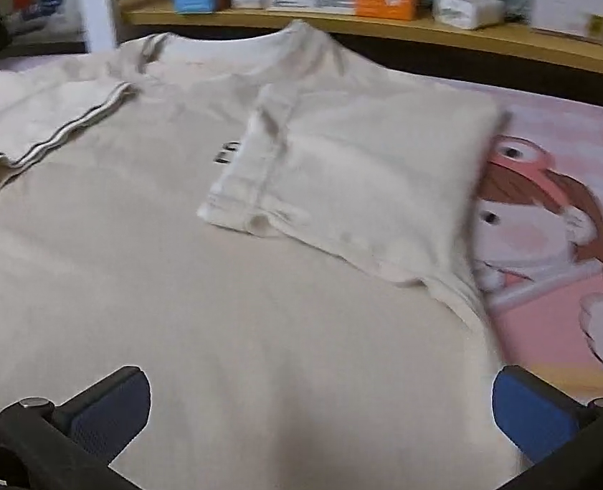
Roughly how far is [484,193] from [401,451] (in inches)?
7.19

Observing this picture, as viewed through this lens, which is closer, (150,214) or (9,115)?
(150,214)

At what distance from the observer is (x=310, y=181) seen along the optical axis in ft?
1.017

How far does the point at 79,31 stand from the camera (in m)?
0.586

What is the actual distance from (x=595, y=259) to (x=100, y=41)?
512 millimetres

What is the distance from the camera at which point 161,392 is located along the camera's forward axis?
0.202 m

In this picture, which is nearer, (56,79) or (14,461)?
(14,461)

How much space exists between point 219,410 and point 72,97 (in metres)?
0.341

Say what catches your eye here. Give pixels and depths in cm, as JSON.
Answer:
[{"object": "sheet", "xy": [545, 239], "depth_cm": 27.5}]

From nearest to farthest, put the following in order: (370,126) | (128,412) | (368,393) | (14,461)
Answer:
(14,461) → (128,412) → (368,393) → (370,126)

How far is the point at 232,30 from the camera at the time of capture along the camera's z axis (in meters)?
0.527

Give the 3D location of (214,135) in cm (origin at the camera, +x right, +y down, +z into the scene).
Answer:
(-6.1, -7.6, 36.3)

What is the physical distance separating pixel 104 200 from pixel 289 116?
0.143 metres

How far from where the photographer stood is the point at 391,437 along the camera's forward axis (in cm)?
18.5

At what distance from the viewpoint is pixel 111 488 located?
2.47 inches

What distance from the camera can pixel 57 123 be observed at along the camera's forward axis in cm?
38.5

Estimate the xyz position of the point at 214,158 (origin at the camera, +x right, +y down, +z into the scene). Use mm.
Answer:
(-56, -56, 339)

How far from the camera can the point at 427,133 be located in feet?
1.147
